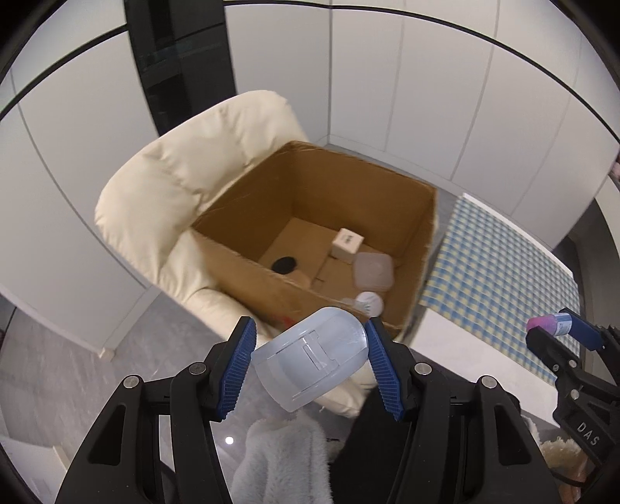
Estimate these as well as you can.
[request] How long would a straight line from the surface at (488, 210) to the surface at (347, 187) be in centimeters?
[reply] Straight-line distance, the surface at (488, 210) to the surface at (347, 187): 51.6cm.
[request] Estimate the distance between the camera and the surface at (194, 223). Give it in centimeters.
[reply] The distance between the lens and the surface at (194, 223) is 29.9cm.
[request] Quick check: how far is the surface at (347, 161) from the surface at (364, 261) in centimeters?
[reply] Straight-line distance, the surface at (347, 161) to the surface at (364, 261): 21.7cm.
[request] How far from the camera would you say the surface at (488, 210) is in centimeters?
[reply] The distance between the lens and the surface at (488, 210) is 58.6cm.
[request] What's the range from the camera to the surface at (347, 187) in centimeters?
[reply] The camera is separated from the surface at (347, 187) by 44.0cm.
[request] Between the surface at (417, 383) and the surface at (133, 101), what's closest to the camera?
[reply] Of the surface at (417, 383) and the surface at (133, 101), nearest the camera position is the surface at (417, 383).
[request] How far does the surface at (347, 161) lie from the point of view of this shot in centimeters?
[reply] Relative to the camera, the surface at (347, 161) sits at a depth of 39.6cm.
